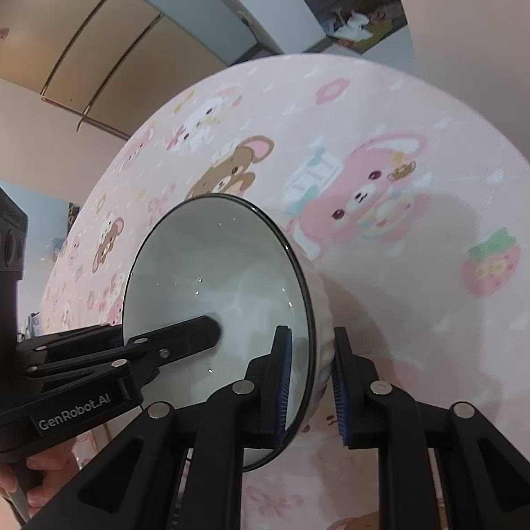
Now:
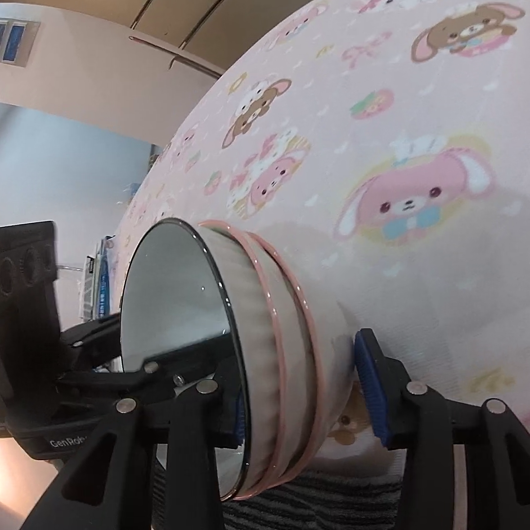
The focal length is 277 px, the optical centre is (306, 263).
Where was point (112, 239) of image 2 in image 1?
[36, 315]
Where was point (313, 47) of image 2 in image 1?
[138, 188]
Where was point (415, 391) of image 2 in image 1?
on the gripper
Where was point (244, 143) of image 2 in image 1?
[103, 274]
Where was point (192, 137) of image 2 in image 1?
[78, 247]
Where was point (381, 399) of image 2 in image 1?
on the gripper
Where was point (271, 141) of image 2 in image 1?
[114, 280]
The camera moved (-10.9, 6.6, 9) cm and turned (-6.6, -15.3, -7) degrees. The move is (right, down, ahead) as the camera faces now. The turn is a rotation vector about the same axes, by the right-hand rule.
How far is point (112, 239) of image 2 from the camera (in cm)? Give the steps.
Same point in image 1: (36, 315)
Lens distortion: too large to triangulate
Estimated depth ≈ 62.4 cm
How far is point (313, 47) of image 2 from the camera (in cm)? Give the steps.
Same point in image 1: (138, 188)
Lens distortion: too large to triangulate
Estimated depth ≈ 19.9 cm
